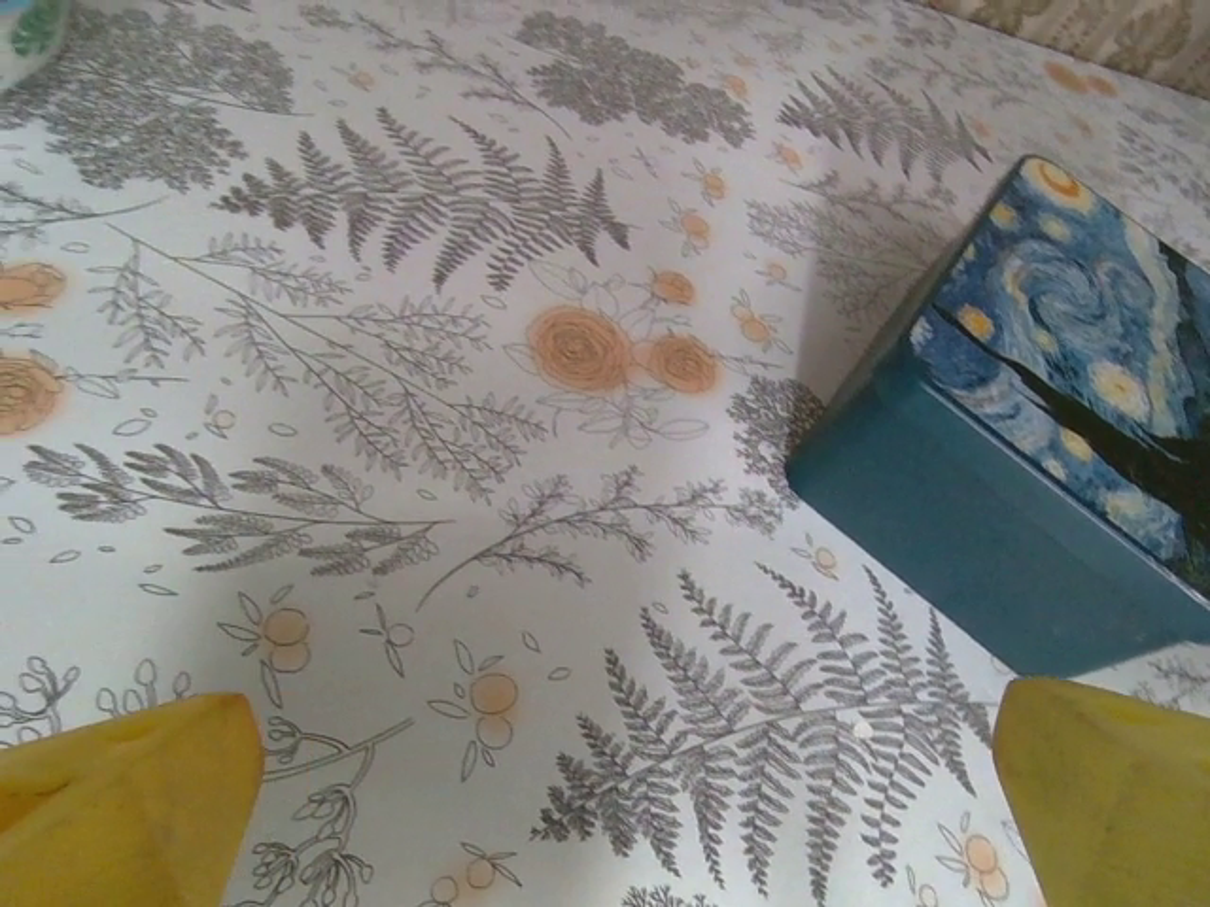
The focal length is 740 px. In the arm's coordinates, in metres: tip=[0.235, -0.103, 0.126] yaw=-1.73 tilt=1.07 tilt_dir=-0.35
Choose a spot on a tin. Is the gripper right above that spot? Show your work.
Tin: pixel (1031, 426)
Spot straight below the gripper: (480, 832)
Error right in the picture ≈ 0.139 m
Error up in the picture ≈ 0.101 m
Picture right, in the arm's axes = (cos(yaw), sin(yaw)) = (cos(-1.73), sin(-1.73)) = (-0.159, -0.987)
Picture up, in the arm's axes = (-sin(yaw), cos(yaw)) = (0.987, -0.159)
Move = error right * picture right + error up * picture up = 0.139 * (-0.159, -0.987) + 0.101 * (0.987, -0.159) = (0.078, -0.153) m
Target = tip + move = (0.235, -0.103) + (0.078, -0.153) = (0.313, -0.256) m
Distance to move = sqrt(0.078^2 + (-0.153)^2) = 0.172 m
Lined up (within 0.02 m)? 0.172 >= 0.02, so no
